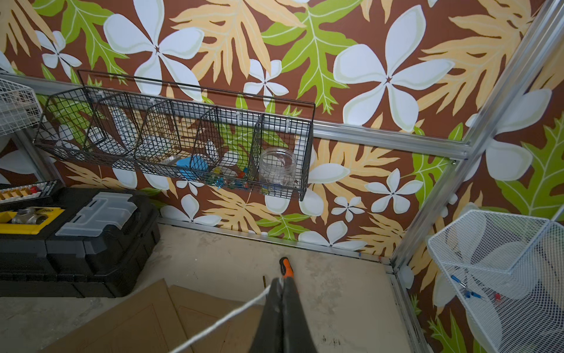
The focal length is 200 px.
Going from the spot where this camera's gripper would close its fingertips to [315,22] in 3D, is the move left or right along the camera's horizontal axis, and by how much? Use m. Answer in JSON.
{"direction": "right", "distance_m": 0.065}

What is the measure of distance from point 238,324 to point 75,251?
0.36 metres

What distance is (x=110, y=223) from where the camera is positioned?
17.11 inches

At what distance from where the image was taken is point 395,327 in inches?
19.65

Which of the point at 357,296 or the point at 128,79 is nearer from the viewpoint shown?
the point at 128,79

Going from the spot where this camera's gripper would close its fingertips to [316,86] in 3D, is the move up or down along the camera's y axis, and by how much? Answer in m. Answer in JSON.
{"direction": "up", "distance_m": 0.235}

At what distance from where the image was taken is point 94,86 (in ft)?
1.64

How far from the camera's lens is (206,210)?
68.6cm

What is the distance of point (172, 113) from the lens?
47.0cm

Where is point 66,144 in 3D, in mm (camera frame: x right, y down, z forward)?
(-661, -91, 608)

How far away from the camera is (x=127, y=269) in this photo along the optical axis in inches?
18.52

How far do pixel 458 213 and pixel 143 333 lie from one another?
0.77m

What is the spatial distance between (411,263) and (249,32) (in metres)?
0.75

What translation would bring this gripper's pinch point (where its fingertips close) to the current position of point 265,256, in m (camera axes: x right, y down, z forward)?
(-0.050, 0.184, 0.526)

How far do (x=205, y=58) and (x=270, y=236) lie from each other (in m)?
0.53

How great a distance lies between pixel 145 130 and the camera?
0.54 meters

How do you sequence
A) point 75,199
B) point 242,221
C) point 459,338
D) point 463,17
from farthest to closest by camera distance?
point 242,221, point 75,199, point 459,338, point 463,17

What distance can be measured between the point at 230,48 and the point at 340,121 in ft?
0.93

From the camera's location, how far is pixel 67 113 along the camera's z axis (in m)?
0.55

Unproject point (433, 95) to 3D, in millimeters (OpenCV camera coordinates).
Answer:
(324, -160, 419)

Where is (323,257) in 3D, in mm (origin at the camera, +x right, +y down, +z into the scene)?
(138, 245, 641)

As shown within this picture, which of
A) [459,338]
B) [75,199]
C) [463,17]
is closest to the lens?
[463,17]

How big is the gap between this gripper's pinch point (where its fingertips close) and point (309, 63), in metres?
0.42

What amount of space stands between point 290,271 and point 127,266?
0.40m

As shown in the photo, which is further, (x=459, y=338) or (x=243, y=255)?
(x=243, y=255)

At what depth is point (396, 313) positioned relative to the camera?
52.6 cm

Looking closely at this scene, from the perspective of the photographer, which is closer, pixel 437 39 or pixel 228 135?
pixel 437 39
